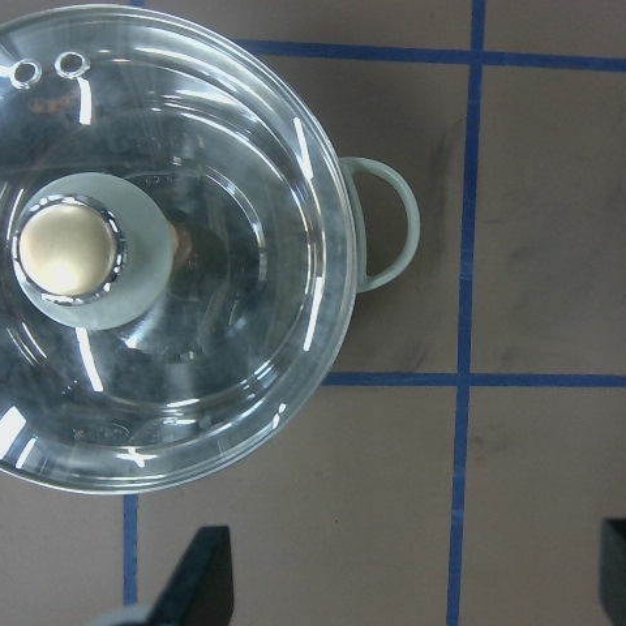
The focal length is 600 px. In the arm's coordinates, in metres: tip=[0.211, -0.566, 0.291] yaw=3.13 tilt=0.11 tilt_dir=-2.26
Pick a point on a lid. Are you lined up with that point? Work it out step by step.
Lid: pixel (151, 270)
Spot straight below the gripper: (357, 388)
Error right in the picture ≈ -0.098 m
Error up in the picture ≈ 0.078 m
Picture right, in the arm's axes = (cos(yaw), sin(yaw)) = (cos(3.13), sin(3.13)) = (-1.000, 0.012)
Picture up, in the arm's axes = (-sin(yaw), cos(yaw)) = (-0.012, -1.000)
Move = error right × picture right + error up × picture up = -0.098 × (-1.000, 0.012) + 0.078 × (-0.012, -1.000) = (0.097, -0.079) m
Target = tip + move = (0.211, -0.566) + (0.097, -0.079) = (0.308, -0.645) m
Length of the move = √(0.097² + (-0.079)²) = 0.125 m
Lined up (within 0.02 m)? 0.125 ≥ 0.02, so no
